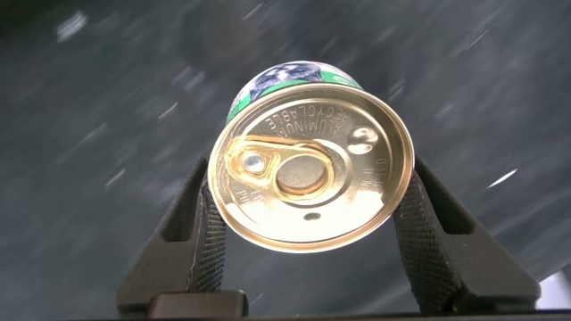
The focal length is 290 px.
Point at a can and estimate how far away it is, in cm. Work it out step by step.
Location: (312, 161)
Edges: (226, 126), (399, 200)
Size in pixels = sqrt((399 - 226)^2 + (200 - 126)^2) = 188 px
Actual size: about 6.6 cm
Distance = focal length * actual size / size in pixels = 290 * 6.6 / 188 = 10.2 cm
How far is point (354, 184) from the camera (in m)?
0.101
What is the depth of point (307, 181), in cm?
10.0
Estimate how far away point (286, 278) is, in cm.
23.4
